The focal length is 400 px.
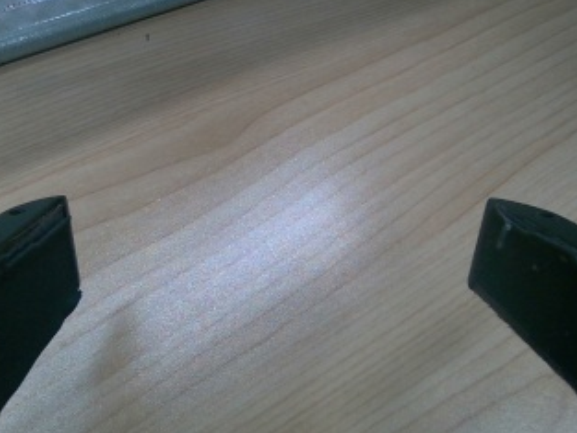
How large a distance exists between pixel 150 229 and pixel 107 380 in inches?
1.88

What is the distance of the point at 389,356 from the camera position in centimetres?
12.5

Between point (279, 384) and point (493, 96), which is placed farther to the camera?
point (493, 96)

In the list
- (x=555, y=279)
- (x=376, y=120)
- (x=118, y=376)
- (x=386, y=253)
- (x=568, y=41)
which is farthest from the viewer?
(x=568, y=41)

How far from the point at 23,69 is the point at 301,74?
4.56 inches

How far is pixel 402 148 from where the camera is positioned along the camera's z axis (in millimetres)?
164

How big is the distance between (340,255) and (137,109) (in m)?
0.096

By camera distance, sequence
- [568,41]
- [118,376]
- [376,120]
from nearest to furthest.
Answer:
1. [118,376]
2. [376,120]
3. [568,41]

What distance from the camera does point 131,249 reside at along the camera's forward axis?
0.126 metres

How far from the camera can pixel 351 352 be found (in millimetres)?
123

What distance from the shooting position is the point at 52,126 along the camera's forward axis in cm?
14.3

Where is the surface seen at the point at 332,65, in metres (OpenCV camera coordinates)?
(0.019, -0.067, 0.180)

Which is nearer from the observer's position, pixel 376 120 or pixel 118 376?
pixel 118 376

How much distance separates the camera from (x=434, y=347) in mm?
128

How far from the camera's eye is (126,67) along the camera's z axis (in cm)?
16.2

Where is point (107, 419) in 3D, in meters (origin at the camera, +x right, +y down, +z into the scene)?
(-0.049, 0.055, 0.103)

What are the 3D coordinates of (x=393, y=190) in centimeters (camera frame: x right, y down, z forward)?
(3.9, -1.0, 15.4)

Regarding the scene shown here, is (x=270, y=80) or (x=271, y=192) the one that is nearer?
(x=271, y=192)

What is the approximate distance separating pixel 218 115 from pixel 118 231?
61mm

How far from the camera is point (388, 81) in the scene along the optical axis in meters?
0.180

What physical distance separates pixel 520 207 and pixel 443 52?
0.441ft

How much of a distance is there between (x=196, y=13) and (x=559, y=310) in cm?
18.0

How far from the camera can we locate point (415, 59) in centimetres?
19.0
